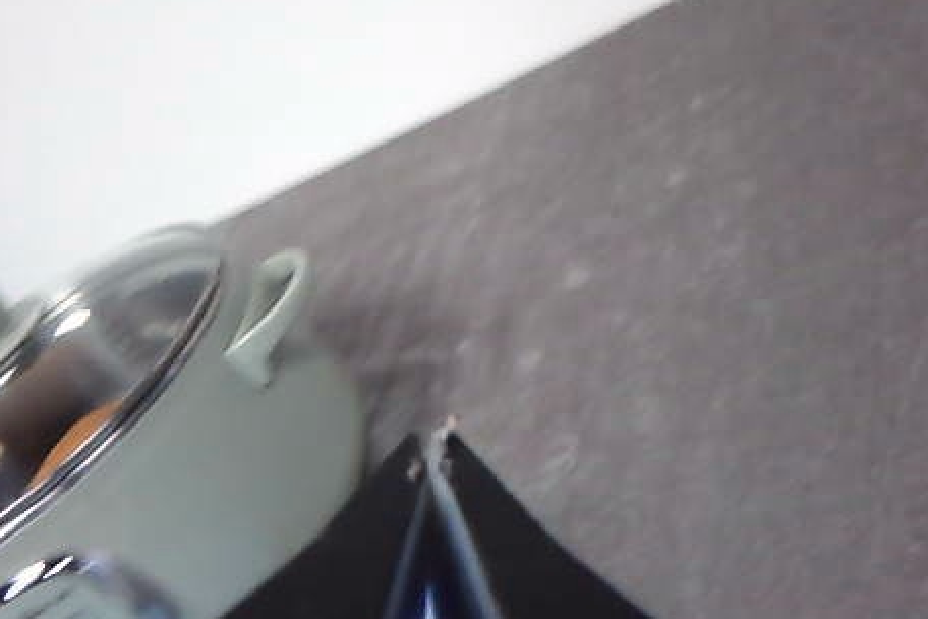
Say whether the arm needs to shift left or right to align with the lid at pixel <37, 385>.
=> left
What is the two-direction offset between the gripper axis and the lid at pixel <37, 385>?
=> 21.9 cm to the left and 16.9 cm down
